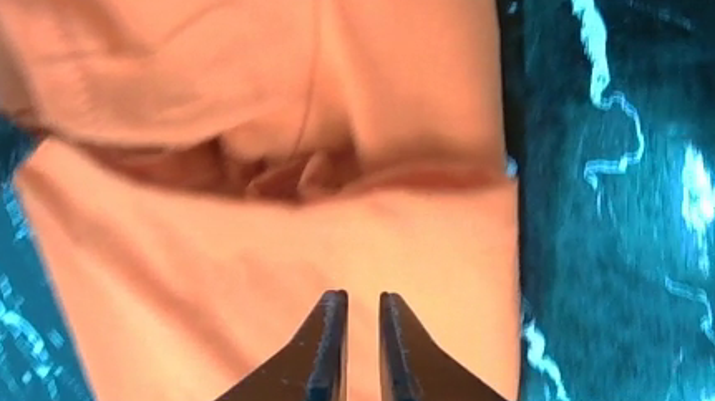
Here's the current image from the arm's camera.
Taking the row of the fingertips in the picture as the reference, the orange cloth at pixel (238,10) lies above it.
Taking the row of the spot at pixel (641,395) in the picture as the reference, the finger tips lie above it.
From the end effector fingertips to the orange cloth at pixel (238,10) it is 9 cm.
